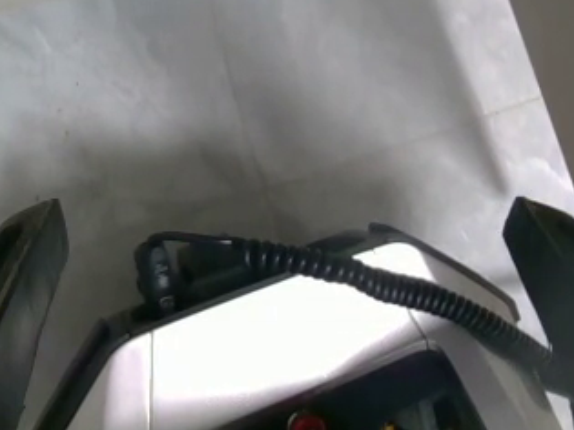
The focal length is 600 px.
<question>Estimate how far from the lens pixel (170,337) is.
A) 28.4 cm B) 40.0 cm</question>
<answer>B</answer>
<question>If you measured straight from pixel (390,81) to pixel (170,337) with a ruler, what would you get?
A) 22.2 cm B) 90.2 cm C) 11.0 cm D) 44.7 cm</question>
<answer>D</answer>
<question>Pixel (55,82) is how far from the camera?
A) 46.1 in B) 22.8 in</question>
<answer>B</answer>
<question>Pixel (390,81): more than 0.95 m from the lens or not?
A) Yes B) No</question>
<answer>B</answer>
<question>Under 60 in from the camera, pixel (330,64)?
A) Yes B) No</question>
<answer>A</answer>
